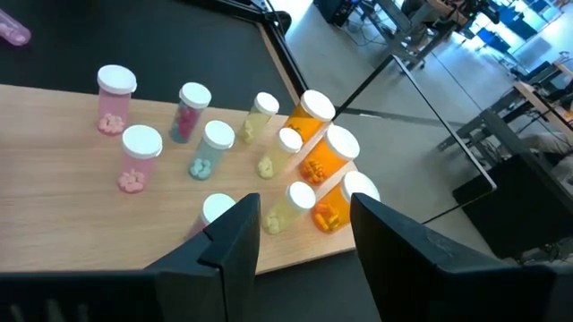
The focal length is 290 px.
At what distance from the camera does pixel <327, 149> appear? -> 0.323 metres
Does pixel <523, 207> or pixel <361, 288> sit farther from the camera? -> pixel <523, 207>
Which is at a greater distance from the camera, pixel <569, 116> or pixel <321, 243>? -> pixel <569, 116>
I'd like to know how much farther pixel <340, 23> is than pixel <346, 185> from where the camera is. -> 2.751 metres
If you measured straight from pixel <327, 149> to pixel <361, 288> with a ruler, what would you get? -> 0.167 metres
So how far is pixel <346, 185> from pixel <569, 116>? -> 2.427 metres
